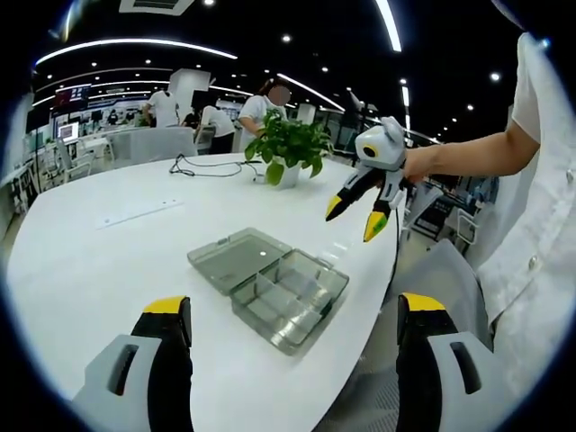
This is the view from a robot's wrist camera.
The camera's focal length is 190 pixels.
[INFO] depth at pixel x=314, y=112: 191 in.
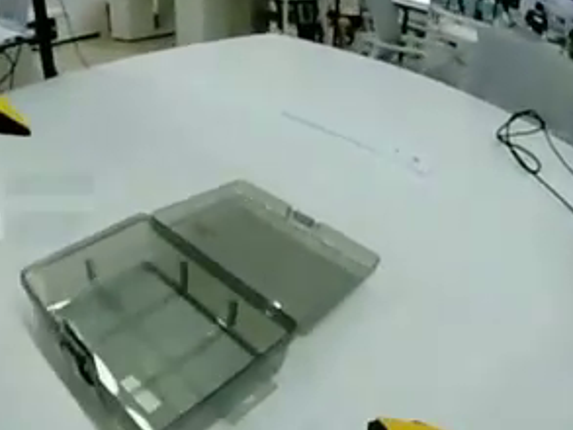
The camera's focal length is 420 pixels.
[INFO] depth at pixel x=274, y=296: 11 in.
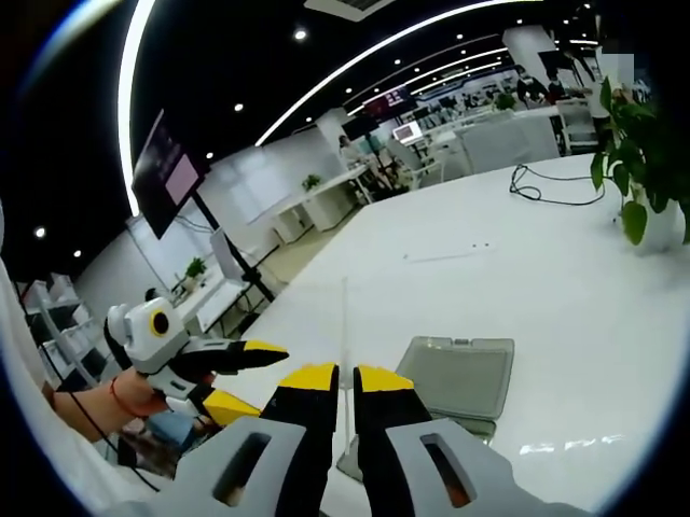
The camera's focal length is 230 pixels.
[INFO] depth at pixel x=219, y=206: 174 in.
